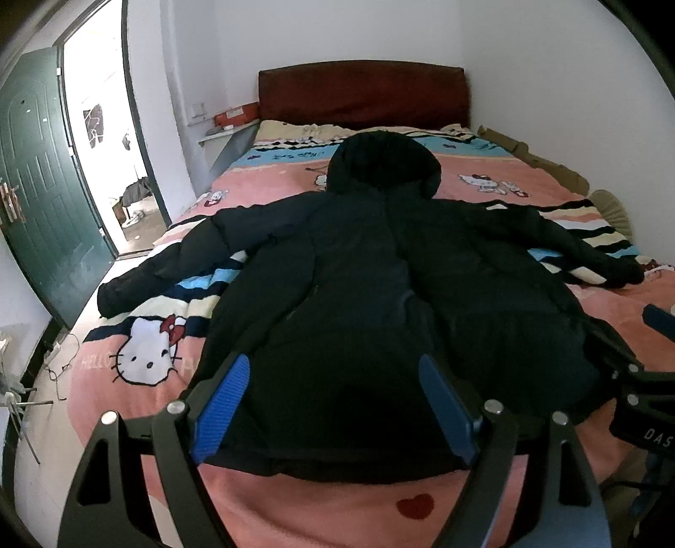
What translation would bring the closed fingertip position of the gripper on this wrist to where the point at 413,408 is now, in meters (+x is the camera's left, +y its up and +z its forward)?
(-0.058, -0.055, 0.035)

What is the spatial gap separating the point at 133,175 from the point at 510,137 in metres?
3.195

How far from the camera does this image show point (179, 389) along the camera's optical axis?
0.259 m

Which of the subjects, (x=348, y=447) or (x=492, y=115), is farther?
(x=492, y=115)

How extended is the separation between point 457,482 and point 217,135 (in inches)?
67.30

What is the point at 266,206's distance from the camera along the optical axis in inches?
19.96

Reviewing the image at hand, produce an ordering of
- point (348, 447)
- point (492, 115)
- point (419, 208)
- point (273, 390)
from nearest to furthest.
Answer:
point (348, 447)
point (273, 390)
point (419, 208)
point (492, 115)

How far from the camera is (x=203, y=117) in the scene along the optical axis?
3.939 ft

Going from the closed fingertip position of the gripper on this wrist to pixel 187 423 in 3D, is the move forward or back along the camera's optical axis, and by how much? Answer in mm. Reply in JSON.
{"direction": "back", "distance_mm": 68}

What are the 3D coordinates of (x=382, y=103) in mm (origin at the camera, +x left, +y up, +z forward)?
(-330, 1206, 1406)

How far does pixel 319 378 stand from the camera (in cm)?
19.6

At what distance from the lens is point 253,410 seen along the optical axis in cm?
18.3

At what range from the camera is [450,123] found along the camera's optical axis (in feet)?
4.775

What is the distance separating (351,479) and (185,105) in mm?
1646

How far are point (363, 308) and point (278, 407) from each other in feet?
0.440

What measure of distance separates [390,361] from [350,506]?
14.2 cm

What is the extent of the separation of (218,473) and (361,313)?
22.2 cm

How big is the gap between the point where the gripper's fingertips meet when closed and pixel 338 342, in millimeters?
96

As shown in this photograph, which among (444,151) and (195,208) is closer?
(195,208)

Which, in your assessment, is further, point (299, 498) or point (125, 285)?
point (125, 285)

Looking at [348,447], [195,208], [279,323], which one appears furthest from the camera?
[195,208]

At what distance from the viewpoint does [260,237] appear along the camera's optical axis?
0.459m

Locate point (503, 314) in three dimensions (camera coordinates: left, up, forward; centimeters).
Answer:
(-16.9, -3.1, 21.7)

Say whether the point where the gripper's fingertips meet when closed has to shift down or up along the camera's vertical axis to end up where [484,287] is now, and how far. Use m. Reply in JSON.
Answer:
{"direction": "up", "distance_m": 0.030}

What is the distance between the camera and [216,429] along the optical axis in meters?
0.071

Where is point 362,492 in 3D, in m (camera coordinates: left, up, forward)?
(-0.026, -0.186, 0.174)

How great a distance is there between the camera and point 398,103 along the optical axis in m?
1.398
